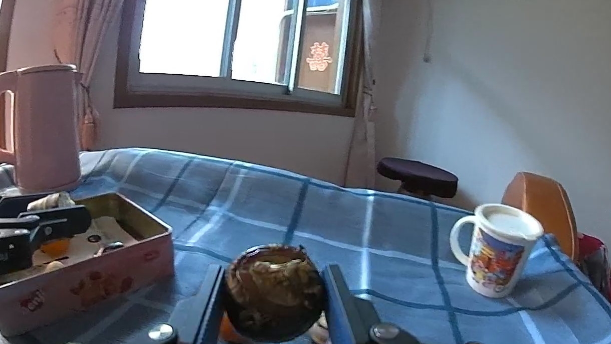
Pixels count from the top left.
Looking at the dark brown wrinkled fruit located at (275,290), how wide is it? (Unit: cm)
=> 3.6 cm
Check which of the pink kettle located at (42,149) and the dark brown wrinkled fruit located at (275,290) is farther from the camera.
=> the pink kettle
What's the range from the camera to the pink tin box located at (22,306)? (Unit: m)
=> 0.173 m
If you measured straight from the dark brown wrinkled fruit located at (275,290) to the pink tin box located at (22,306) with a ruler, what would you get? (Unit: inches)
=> 8.6 in
